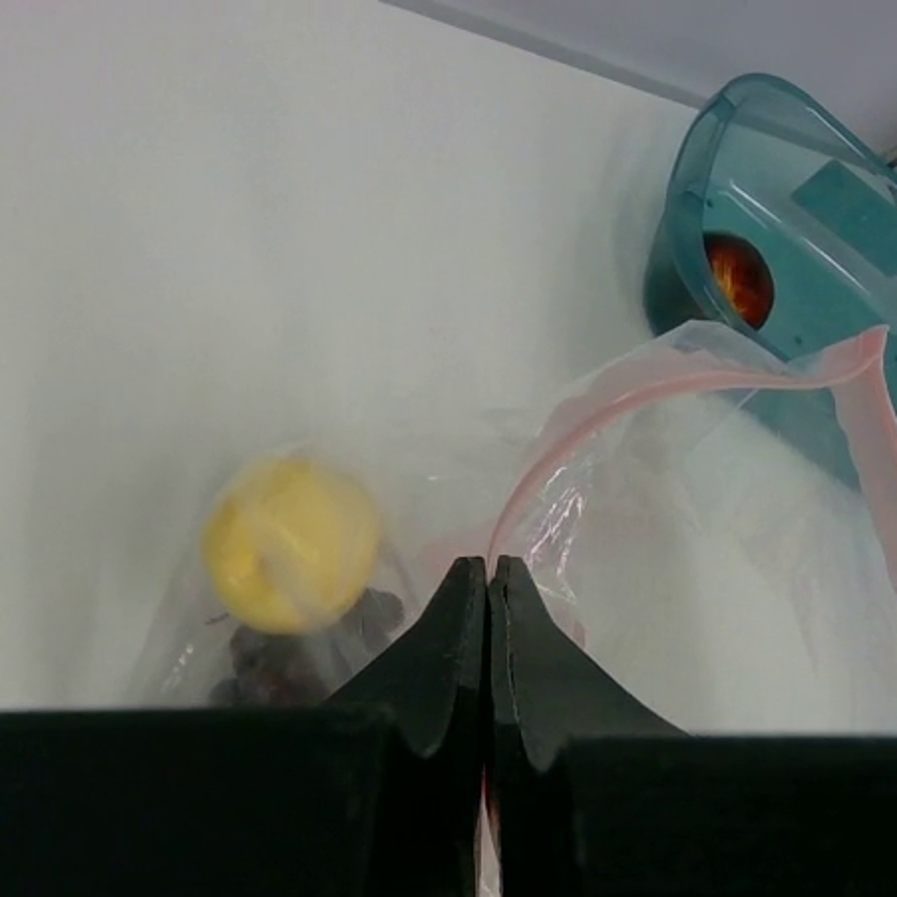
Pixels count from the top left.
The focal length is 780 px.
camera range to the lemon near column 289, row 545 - 12 in
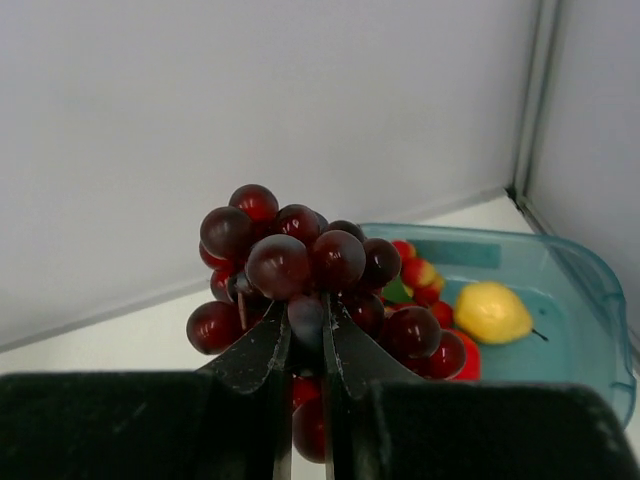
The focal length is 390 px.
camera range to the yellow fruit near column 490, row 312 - 18 in
